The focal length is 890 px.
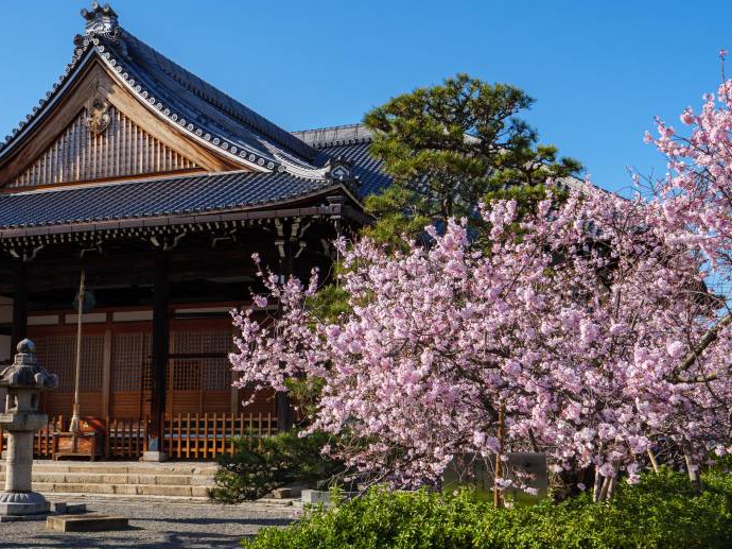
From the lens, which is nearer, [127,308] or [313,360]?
[313,360]

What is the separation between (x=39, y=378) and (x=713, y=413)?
10.3 metres

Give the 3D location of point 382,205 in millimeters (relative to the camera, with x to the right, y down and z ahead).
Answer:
(263, -1101, 14236)

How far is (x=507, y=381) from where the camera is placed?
21.1 ft

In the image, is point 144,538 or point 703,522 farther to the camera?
point 144,538

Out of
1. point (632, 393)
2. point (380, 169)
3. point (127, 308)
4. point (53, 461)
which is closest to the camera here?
point (632, 393)

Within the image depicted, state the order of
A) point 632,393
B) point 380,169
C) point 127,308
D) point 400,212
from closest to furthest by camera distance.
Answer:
point 632,393
point 400,212
point 127,308
point 380,169

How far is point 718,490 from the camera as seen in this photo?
8.39 metres

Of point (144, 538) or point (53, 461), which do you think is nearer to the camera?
point (144, 538)

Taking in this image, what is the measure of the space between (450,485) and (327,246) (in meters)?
9.68

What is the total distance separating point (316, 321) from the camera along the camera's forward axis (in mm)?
10708

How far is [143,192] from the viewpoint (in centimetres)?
2003

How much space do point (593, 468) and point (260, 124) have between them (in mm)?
21167

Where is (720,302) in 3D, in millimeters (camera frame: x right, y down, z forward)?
(2769, 216, 6941)

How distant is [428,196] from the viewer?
46.0ft

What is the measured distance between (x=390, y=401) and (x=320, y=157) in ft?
72.4

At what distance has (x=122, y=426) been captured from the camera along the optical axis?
18.7 metres

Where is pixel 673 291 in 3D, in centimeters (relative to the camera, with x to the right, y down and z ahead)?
(251, 14, 729)

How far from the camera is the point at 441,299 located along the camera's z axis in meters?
7.14

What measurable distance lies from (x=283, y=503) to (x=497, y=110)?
7469 millimetres

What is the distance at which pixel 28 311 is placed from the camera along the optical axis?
21.9 metres

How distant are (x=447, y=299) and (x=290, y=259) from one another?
34.3 feet

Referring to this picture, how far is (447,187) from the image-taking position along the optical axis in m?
13.9
